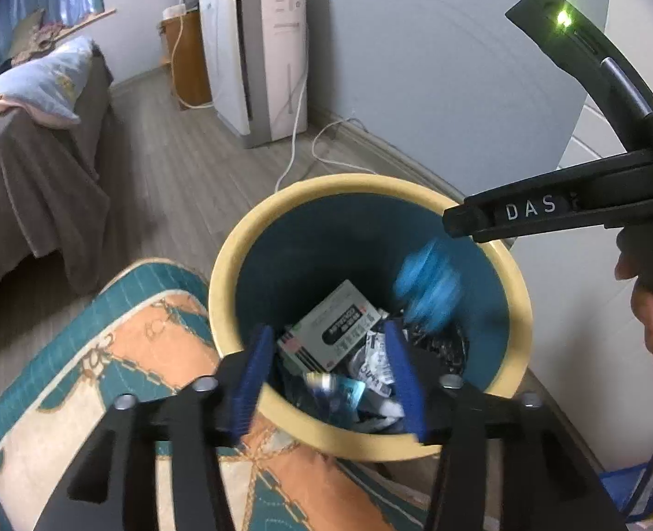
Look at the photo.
pixel of the white appliance - (x=260, y=45)
